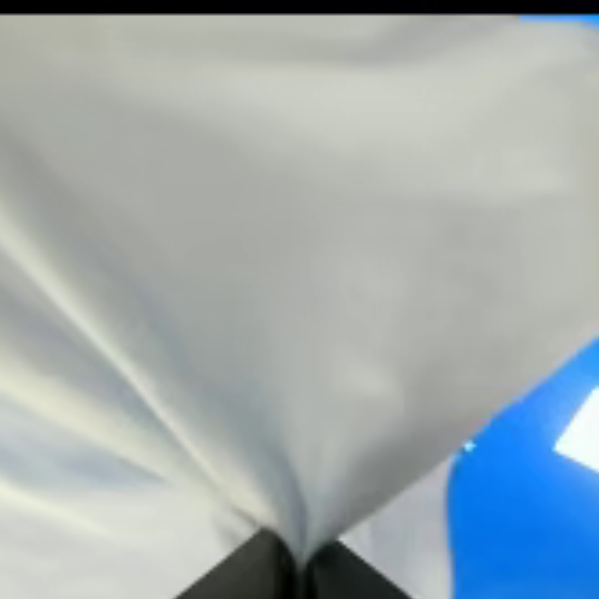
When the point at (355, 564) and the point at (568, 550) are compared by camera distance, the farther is the point at (568, 550).
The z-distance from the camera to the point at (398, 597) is twelve centimetres.
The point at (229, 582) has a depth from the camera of twelve centimetres.
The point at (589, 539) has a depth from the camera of twenty-eight centimetres.
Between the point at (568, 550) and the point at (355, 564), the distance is seventeen centimetres.
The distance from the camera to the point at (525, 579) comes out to twenty-eight centimetres.
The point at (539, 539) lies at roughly twenty-eight centimetres from the camera.
